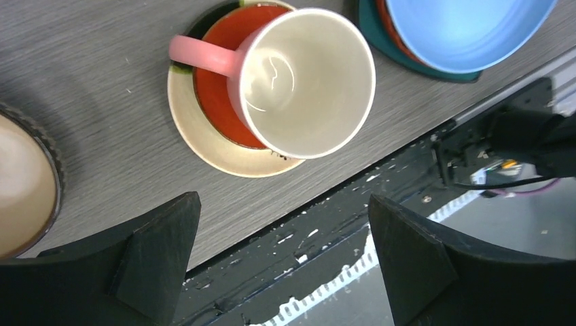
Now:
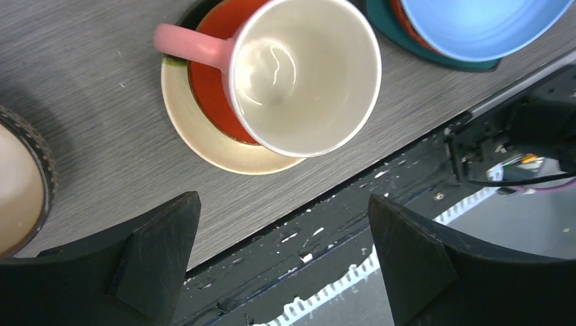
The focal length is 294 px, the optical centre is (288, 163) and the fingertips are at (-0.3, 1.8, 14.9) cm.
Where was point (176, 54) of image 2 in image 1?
[189, 63]
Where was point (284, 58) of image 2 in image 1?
[283, 66]
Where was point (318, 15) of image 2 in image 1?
[319, 30]
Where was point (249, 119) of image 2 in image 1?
[254, 122]
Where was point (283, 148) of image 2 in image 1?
[286, 150]
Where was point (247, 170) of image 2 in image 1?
[247, 173]
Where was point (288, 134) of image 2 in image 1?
[289, 137]
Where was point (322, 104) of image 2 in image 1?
[320, 109]
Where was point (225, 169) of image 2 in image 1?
[226, 172]
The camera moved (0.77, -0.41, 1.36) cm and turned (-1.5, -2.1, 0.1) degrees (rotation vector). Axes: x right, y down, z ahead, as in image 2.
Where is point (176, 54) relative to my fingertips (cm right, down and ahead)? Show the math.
Same point in image 1: (189, 63)
Lens distortion: small
Without the rotation = (189, 63) rotated by (1.5, 2.1, -0.1) degrees = (200, 56)
Disparity in x = 200 - 176 = 24 px
Pixels from centre = 200 - 288 = -88 px
Depth = (focal length * move right - pixels from centre * move ahead) / disparity = (294 * 0.77 - (-88) * 1.36) / 24 = (226.38 - (-119.68)) / 24 = 346.06 / 24 = 14.4 cm
Right of the camera = (x - centre x) * depth / focal length = (176 - 288) * 14.4 / 294 = -5.5 cm
Down from the camera = (y - centre y) * depth / focal length = (54 - 163) * 14.4 / 294 = -5.3 cm
From the fingertips = (right, down, depth) - fingertips = (-5.5, -5.3, 14.4) - (-0.3, 1.8, 14.9) = (-5.2, -7.1, -0.5) cm
If I closed now, would that point be between the fingertips? no
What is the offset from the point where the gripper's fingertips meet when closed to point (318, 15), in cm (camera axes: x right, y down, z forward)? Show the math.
Same point in image 1: (319, 30)
Lens distortion: small
Without the rotation = (319, 30) rotated by (1.5, 2.1, -0.1) degrees = (330, 20)
Disparity in x = 330 - 318 = 12 px
Pixels from centre = 330 - 288 = 42 px
Depth = (focal length * move right - pixels from centre * move ahead) / disparity = (294 * 0.77 - 42 * 1.36) / 12 = (226.38 - 57.12) / 12 = 169.26 / 12 = 14.1 cm
Right of the camera = (x - centre x) * depth / focal length = (318 - 288) * 14.1 / 294 = 1.4 cm
Down from the camera = (y - centre y) * depth / focal length = (15 - 163) * 14.1 / 294 = -7.1 cm
From the fingertips = (right, down, depth) - fingertips = (1.4, -7.1, 14.1) - (-0.3, 1.8, 14.9) = (1.7, -8.9, -0.8) cm
If I closed now, would that point be between the fingertips? no
